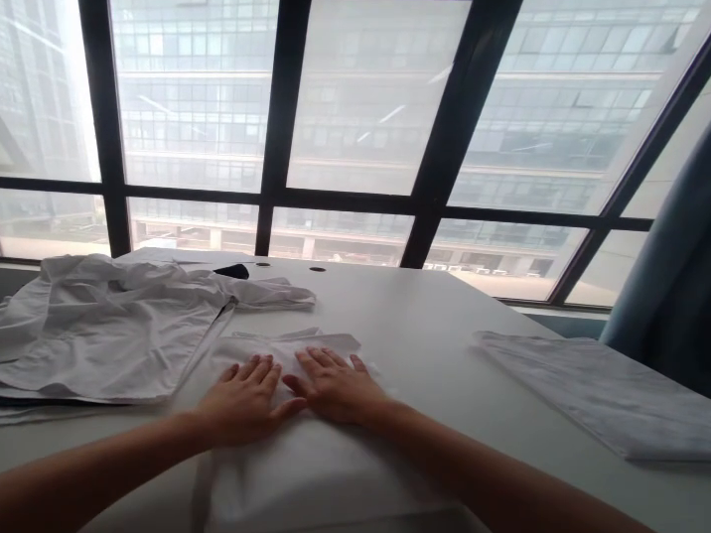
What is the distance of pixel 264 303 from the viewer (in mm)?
713

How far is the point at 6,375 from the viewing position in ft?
0.99

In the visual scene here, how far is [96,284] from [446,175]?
1653 millimetres

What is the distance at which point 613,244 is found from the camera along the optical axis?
4001 millimetres

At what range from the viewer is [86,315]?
0.49m

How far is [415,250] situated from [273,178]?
92.2 centimetres

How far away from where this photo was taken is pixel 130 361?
0.40 m

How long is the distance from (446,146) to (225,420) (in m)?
1.76

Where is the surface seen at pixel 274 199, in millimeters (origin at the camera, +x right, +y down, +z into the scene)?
(-409, -454, 1595)

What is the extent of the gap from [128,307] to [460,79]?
1.82 m

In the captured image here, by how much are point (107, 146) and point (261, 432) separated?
5.839 ft

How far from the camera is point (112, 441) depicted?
20.0 centimetres

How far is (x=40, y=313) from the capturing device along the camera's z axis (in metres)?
0.43

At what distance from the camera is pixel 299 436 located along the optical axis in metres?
0.32

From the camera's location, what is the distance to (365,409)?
333mm

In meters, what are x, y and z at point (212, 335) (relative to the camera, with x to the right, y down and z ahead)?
(-0.256, 0.169, 0.529)

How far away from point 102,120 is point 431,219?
171.9 cm

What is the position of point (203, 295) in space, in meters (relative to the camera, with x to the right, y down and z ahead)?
(-0.327, 0.084, 0.636)

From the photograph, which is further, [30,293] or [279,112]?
[279,112]
